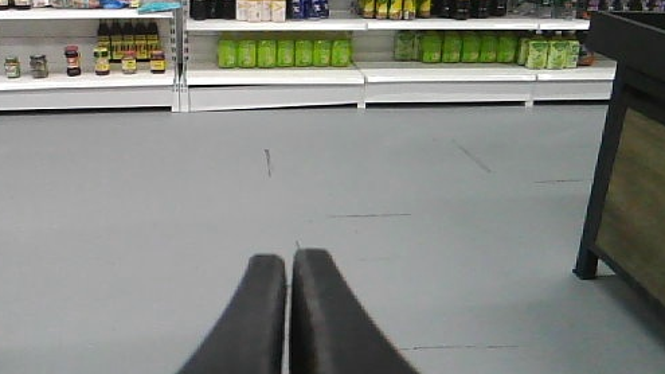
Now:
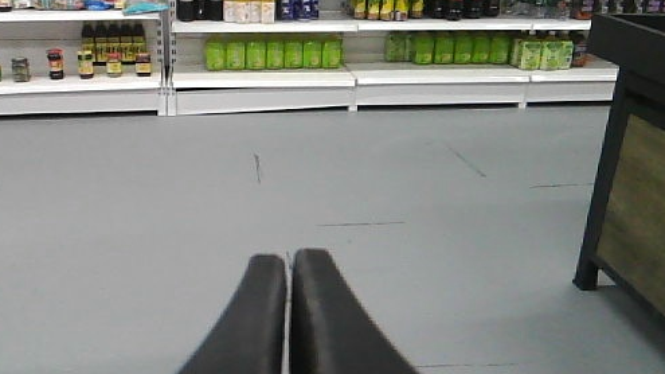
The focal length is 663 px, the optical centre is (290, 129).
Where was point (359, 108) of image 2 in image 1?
[367, 105]
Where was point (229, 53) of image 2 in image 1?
[240, 51]
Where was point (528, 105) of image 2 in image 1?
[535, 103]
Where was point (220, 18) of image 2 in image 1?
[233, 16]
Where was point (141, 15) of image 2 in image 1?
[155, 14]
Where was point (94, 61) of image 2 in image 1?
[110, 58]
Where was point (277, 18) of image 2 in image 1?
[288, 16]
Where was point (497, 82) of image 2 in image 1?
[504, 81]
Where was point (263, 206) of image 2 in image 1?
[274, 198]
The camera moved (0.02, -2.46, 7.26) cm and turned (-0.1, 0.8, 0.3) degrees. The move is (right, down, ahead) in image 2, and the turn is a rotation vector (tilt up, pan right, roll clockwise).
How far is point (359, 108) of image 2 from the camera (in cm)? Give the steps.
In image 1: (367, 105)
Lens distortion: small
With the camera's turn undone = (367, 105) rotated by (0.1, -0.8, -0.3) degrees = (358, 104)
Disparity in y = 104 - 108 = -4 px, too small to triangulate
Depth by eye: about 325.5 cm
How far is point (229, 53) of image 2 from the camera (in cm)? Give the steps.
In image 1: (240, 51)
Lens distortion: small
With the camera's turn undone = (240, 51) rotated by (0.1, -0.8, -0.3) degrees = (230, 50)
Disparity in y = 50 - 53 = -3 px, too small to triangulate
Depth by eye: about 321.9 cm
